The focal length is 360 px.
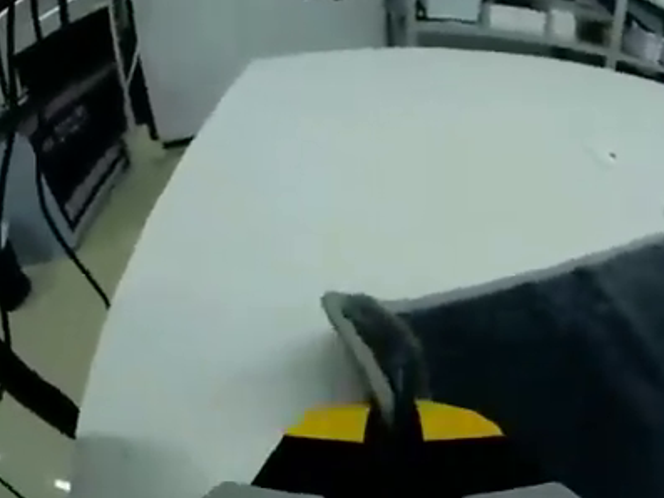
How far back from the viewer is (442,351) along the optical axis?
0.149m

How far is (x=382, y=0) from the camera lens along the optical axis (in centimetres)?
194.4

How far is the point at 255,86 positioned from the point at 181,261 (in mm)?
433

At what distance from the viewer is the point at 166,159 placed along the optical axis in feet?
7.191

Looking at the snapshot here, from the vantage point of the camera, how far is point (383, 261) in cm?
21.6

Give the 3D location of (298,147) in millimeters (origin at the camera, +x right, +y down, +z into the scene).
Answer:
(-35, -101, 348)

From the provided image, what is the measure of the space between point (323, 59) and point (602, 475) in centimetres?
78.4

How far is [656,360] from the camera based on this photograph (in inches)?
4.47

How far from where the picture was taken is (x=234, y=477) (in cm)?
12.7

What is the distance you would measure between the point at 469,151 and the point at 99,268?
67.30 inches

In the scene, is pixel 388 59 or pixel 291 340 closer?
pixel 291 340

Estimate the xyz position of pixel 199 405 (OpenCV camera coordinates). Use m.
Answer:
(-0.067, 0.076, 0.155)

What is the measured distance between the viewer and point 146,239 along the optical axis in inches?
10.15

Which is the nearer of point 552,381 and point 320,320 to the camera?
point 552,381

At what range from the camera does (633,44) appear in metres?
1.715

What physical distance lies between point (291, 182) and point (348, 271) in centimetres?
11.7

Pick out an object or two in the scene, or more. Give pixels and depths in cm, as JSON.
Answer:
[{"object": "dark grey terry towel", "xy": [649, 365], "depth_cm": 11.2}, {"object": "broad white table", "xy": [398, 181], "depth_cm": 28.4}]

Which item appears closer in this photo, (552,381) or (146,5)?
(552,381)
